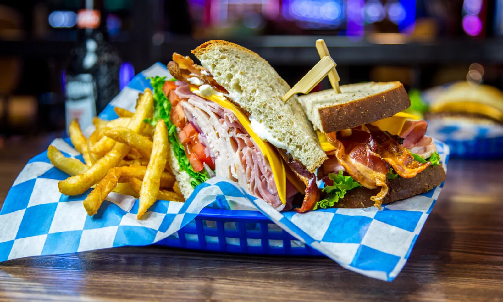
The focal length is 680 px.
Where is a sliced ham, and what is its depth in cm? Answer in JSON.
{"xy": [232, 147], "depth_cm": 56.3}
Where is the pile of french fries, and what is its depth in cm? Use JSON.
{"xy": [120, 160], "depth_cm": 59.1}
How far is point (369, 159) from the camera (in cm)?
53.7
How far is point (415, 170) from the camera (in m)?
0.53
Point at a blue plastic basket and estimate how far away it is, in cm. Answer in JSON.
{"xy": [237, 234], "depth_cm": 50.6}
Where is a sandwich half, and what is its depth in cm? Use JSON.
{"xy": [237, 125], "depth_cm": 56.1}
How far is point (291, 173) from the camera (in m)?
0.56
